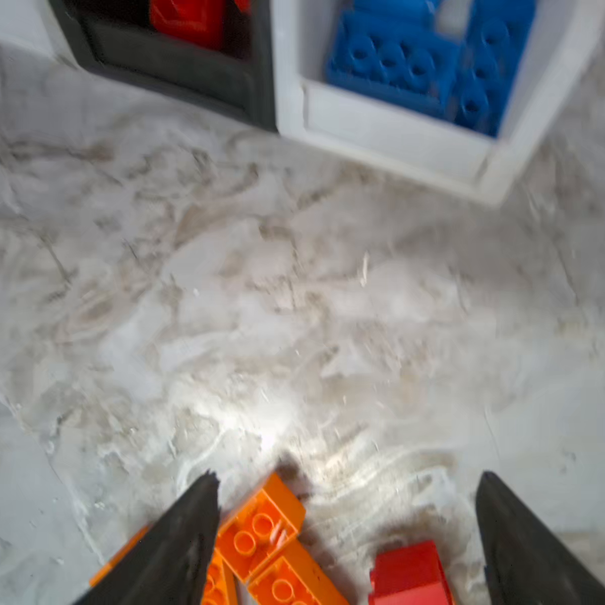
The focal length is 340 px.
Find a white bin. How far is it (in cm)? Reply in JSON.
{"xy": [383, 135], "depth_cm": 16.4}
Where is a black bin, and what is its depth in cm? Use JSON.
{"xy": [225, 80], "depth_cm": 17.1}
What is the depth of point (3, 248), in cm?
23.5
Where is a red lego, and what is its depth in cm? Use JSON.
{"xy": [407, 576], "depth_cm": 19.1}
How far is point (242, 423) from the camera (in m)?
0.221
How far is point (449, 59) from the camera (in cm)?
17.3
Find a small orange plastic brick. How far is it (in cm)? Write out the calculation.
Position in the image: (262, 526)
Edge pixels: (240, 509), (280, 550)
Size in the image = √((280 - 240)² + (550 - 509)²) = 57 px
Real size ≈ 3.2 cm
Distance from the camera = focal length × real size / size in the image = 340 × 3.2 / 57 = 19.1 cm
